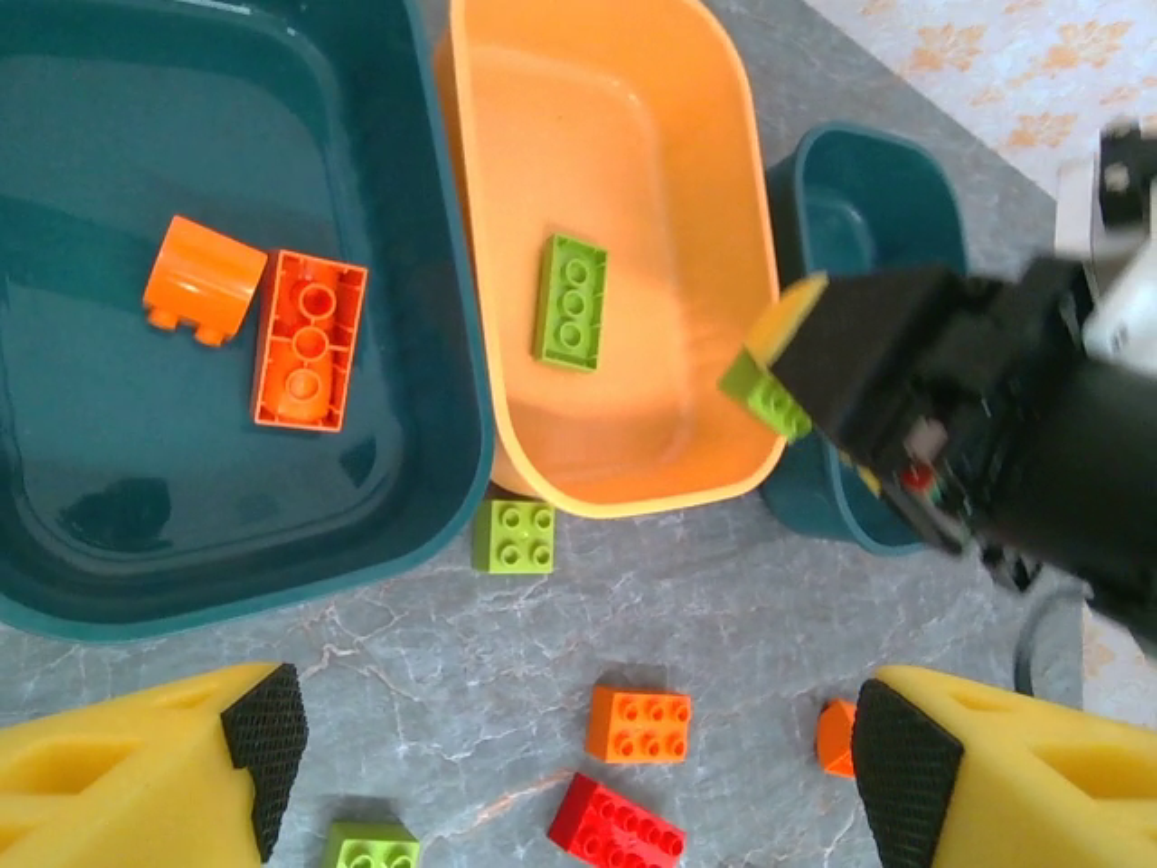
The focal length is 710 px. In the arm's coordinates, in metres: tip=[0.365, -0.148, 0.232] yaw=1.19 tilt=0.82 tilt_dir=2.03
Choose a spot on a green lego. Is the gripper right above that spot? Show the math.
Green lego: pixel (516, 537)
Going straight down, the gripper lands at: (297, 602)
Error right in the image ≈ 0.104 m
Error up in the image ≈ 0.018 m
Image right, in the arm's axes = (cos(yaw), sin(yaw)) = (cos(1.19), sin(1.19)) = (0.372, 0.928)
Image up, in the arm's axes = (-sin(yaw), cos(yaw)) = (-0.928, 0.372)
Move = error right · image right + error up · image up = 0.104 · (0.372, 0.928) + 0.018 · (-0.928, 0.372) = (0.022, 0.103) m
Goal = tip + move = (0.365, -0.148) + (0.022, 0.103) = (0.387, -0.045) m
Distance to move = √(0.022² + 0.103²) = 0.105 m
Lined up (within 0.02 m)? 0.105 ≥ 0.02, so no
